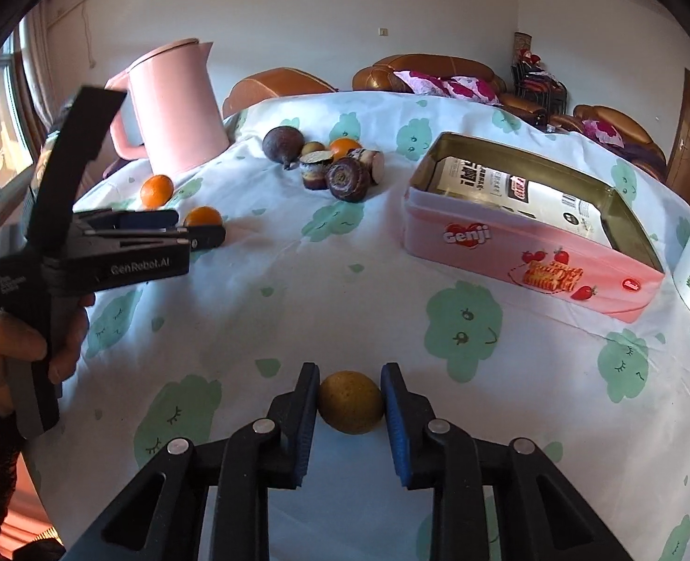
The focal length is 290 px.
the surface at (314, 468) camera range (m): 0.104
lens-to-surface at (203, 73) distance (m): 0.317
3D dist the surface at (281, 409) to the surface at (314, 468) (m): 0.044
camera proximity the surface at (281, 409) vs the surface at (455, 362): surface at (281, 409)
